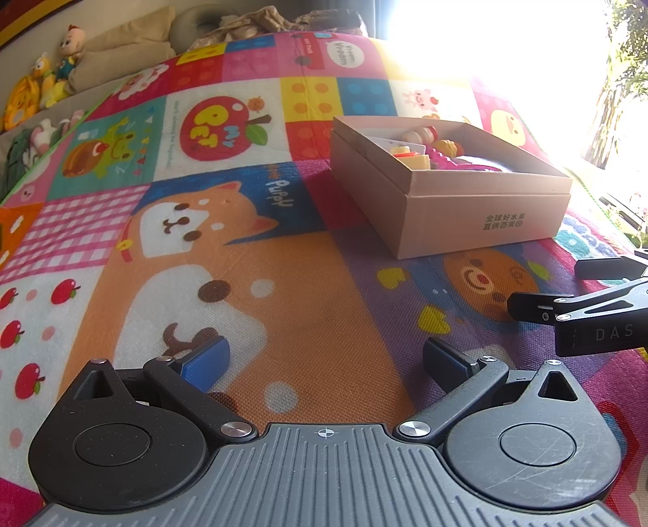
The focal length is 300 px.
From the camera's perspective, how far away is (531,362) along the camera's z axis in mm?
145

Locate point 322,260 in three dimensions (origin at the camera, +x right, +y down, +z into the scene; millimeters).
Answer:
(-2, -6, 222)

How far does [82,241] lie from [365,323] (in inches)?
11.61

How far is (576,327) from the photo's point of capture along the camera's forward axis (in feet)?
0.347

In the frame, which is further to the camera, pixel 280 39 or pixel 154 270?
pixel 280 39

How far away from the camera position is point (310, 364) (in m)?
0.153

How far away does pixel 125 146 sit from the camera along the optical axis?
0.387m

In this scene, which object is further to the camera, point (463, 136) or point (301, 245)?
point (463, 136)

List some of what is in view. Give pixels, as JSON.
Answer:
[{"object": "window", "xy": [506, 40]}]

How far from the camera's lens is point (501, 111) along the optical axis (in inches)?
21.33

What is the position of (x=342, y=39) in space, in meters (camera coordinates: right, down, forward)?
(0.035, -0.472, 0.498)

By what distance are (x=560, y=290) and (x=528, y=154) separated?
6.62 inches

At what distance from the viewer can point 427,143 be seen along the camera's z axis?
0.341m

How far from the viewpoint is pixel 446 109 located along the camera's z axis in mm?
506

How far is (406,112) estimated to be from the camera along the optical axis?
1.604 ft

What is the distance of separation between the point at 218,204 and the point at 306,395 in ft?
0.741

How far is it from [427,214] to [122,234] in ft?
0.915

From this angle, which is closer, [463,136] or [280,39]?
[463,136]
